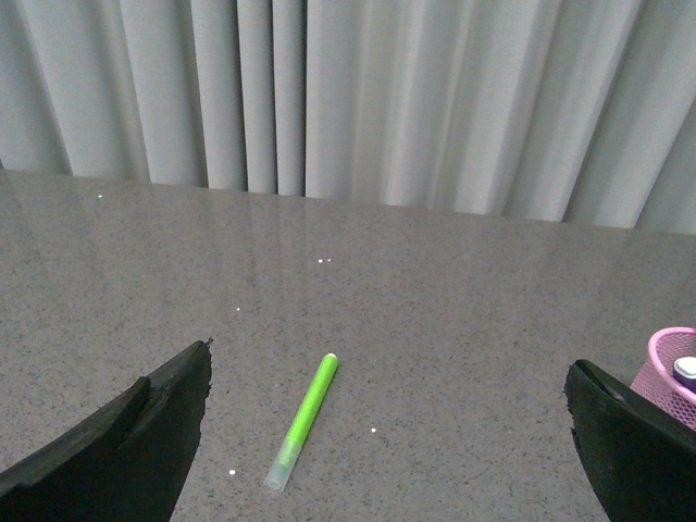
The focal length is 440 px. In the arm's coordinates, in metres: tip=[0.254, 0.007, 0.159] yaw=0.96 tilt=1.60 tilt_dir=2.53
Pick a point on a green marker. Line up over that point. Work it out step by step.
Green marker: at (276, 479)
Going straight down, the gripper lands: below the picture
Gap right in the picture ≈ -0.053 m
Gap up in the picture ≈ 0.124 m
Picture right, in the arm's axes = (cos(yaw), sin(yaw)) = (cos(0.96), sin(0.96)) = (0.574, 0.819)
Picture up, in the arm's axes = (-sin(yaw), cos(yaw)) = (-0.819, 0.574)
Move = gap right * picture right + gap up * picture up = -0.053 * (0.574, 0.819) + 0.124 * (-0.819, 0.574) = (-0.132, 0.028) m
Goal = tip + move = (0.254, 0.007) + (-0.132, 0.028) = (0.122, 0.035) m
Distance to move = sqrt((-0.132)^2 + 0.028^2) = 0.135 m
Lined up before moving (within 0.02 m)? 0.135 >= 0.02, so no
